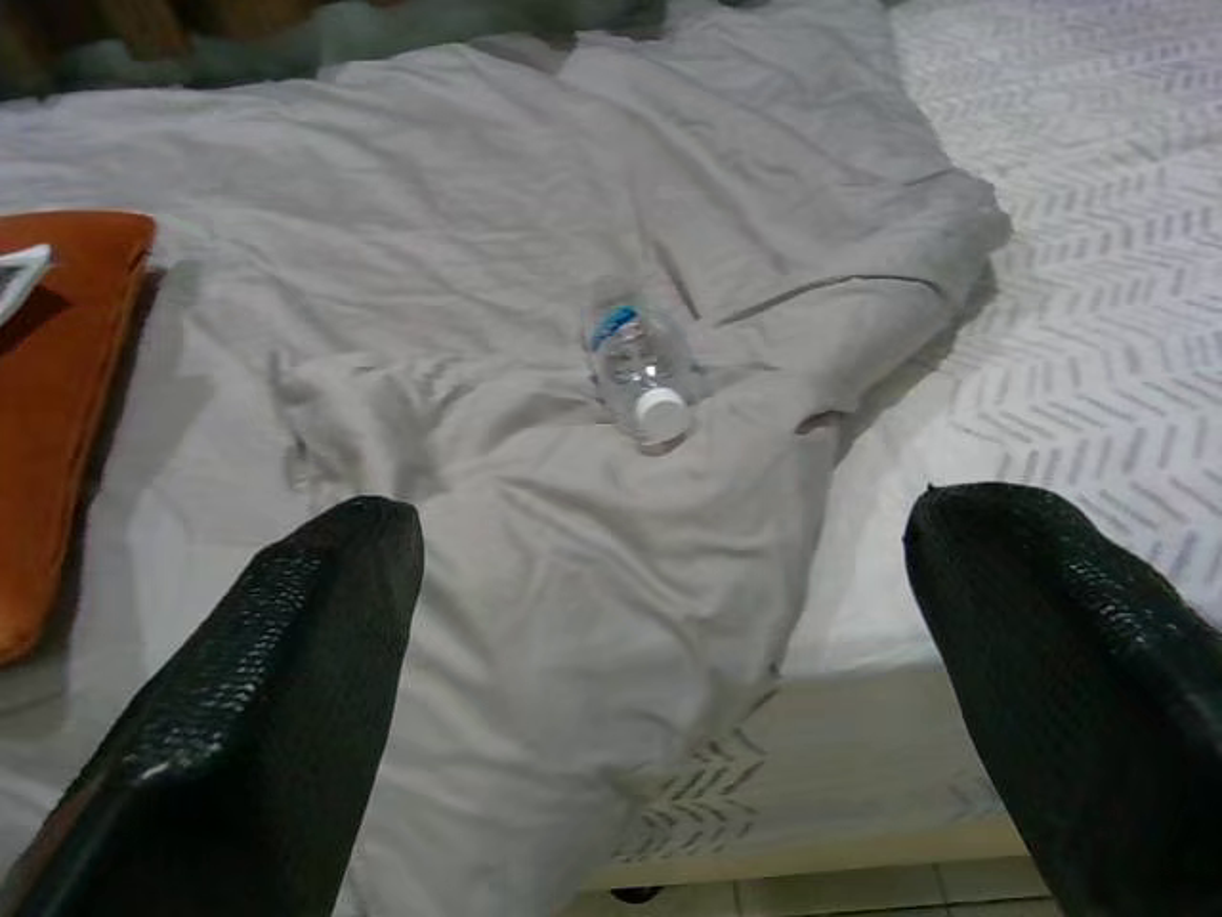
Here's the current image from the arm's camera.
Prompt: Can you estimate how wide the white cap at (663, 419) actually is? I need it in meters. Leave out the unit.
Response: 0.030

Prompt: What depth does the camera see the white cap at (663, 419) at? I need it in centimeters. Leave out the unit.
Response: 43.9

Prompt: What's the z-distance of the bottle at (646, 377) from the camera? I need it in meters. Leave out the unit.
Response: 0.472

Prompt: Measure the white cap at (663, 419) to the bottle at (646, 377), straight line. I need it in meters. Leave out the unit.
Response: 0.044

